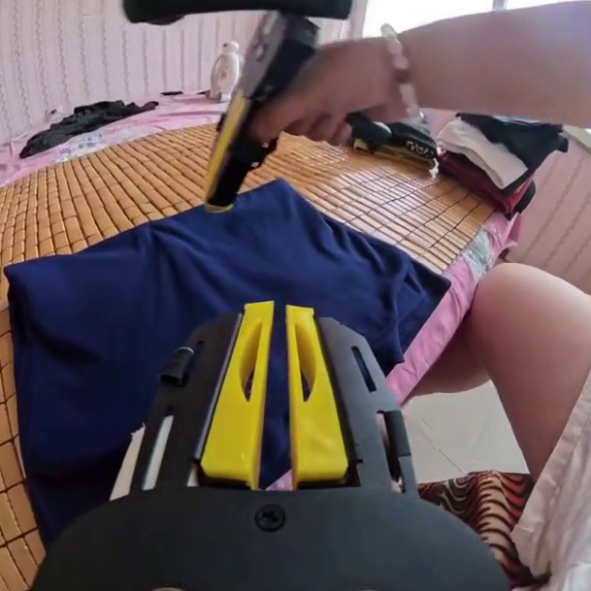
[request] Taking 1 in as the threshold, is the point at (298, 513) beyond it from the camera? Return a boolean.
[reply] True
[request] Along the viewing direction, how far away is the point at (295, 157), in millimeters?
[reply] 731 mm
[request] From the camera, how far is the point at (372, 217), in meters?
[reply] 0.534 m
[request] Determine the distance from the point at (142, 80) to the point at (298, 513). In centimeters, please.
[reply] 258.1 cm
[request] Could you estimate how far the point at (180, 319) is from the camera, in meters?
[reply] 0.289 m
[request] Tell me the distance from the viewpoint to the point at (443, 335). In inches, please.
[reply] 15.6 in
